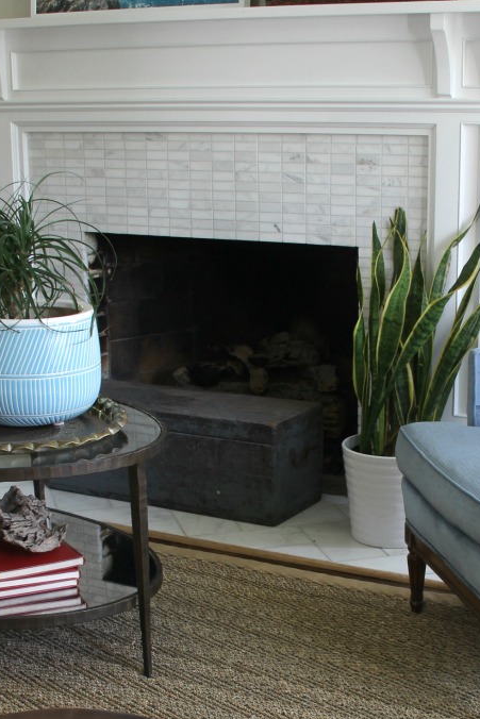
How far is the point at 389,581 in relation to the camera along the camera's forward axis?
3217 mm

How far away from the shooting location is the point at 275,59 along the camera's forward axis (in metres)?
3.71

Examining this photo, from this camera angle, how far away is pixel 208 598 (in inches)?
122

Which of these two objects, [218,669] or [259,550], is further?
[259,550]

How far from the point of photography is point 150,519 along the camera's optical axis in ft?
12.3

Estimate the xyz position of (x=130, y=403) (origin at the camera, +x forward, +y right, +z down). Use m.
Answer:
(3.88, -0.32, 0.13)

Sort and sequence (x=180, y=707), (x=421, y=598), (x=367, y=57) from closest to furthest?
(x=180, y=707) < (x=421, y=598) < (x=367, y=57)

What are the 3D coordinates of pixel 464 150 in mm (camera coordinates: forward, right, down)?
(3455, 585, -539)

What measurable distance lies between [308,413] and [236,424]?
0.80ft

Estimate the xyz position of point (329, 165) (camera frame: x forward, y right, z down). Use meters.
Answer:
(3.70, 0.25, -0.53)

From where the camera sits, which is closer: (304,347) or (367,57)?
(367,57)

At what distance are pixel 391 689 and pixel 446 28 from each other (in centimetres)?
167

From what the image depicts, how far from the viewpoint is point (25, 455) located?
2.47 metres

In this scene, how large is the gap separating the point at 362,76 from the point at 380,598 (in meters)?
1.41

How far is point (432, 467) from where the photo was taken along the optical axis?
8.74 ft

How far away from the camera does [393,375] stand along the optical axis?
3.37 m

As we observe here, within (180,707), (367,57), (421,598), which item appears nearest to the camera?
(180,707)

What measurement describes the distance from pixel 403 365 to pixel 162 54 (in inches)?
49.0

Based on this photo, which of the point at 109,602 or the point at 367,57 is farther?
the point at 367,57

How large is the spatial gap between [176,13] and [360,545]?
1.56 metres

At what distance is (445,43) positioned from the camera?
3.36 metres

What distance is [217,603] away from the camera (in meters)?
3.06

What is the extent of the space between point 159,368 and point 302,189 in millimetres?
975
